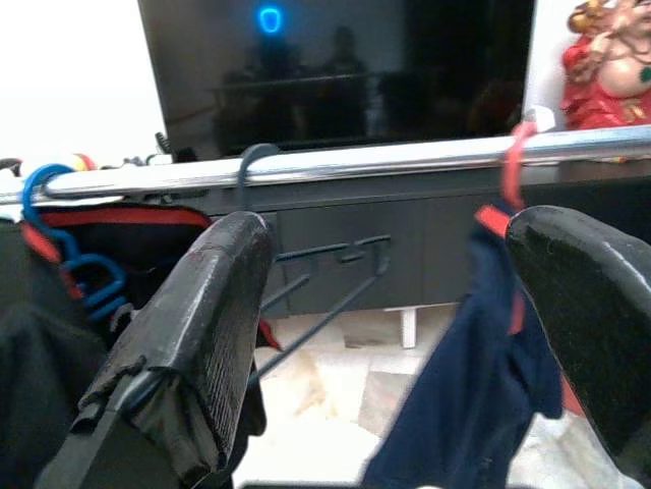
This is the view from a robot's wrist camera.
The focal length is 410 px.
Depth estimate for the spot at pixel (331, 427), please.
Approximately 104.1 centimetres.
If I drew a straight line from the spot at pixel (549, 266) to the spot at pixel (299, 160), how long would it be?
Approximately 27.2 centimetres.
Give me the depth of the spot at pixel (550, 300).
Approximately 8.5 centimetres.
